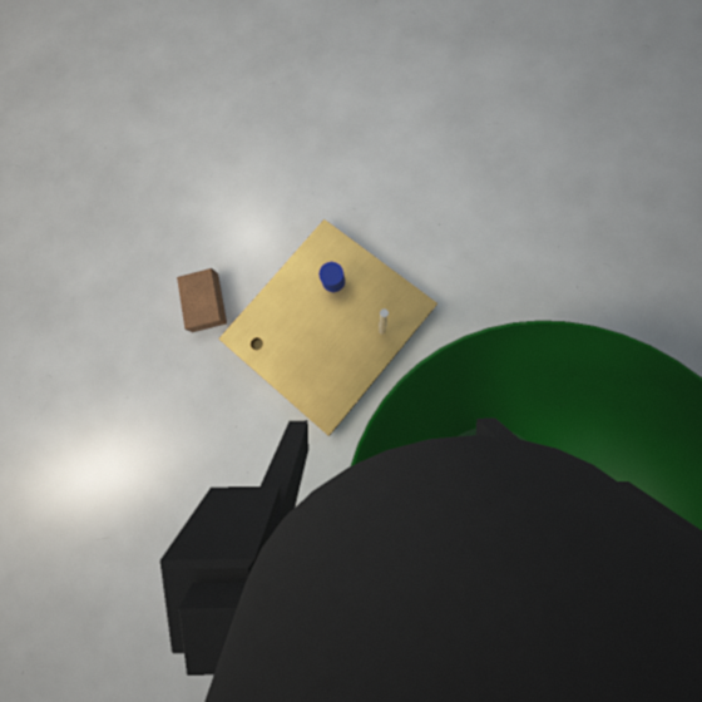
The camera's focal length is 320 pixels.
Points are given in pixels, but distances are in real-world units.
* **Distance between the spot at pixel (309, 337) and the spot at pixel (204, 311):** 98 mm
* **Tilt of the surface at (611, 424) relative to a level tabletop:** 51 deg
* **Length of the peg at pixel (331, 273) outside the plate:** 18 mm
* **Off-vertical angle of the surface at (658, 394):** 18 deg
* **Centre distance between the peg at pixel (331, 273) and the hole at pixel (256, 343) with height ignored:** 89 mm
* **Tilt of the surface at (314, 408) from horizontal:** 0 deg
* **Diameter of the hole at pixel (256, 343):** 12 mm
